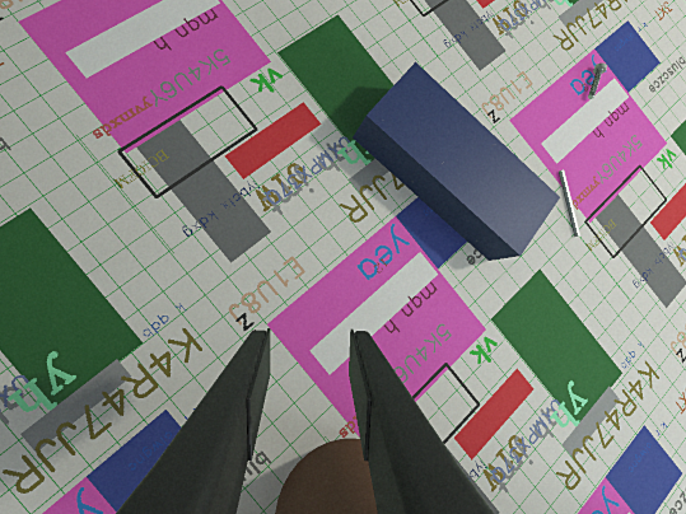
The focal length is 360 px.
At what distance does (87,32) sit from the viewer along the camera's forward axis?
0.190m

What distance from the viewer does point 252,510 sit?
18.5cm

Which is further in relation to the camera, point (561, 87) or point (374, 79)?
point (561, 87)

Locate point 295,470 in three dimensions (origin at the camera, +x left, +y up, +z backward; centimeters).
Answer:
(2.6, -11.3, -18.9)

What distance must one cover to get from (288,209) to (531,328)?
17.4cm

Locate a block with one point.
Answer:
(456, 166)

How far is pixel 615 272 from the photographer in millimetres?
262

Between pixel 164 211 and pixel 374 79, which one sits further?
pixel 374 79

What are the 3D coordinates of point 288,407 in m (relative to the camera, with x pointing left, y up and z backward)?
(0.031, -0.083, -0.195)

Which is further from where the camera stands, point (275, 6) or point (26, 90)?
point (275, 6)

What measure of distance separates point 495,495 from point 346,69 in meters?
0.278

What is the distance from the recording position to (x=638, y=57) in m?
0.293

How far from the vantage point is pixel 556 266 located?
0.822 ft

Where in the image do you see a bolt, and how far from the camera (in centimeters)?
(596, 80), 27.2 centimeters

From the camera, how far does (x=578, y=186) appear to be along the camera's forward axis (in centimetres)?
26.3

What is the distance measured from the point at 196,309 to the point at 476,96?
0.230 m

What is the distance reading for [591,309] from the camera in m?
0.254

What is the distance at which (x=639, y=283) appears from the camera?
0.267 meters

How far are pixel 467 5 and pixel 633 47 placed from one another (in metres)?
0.143
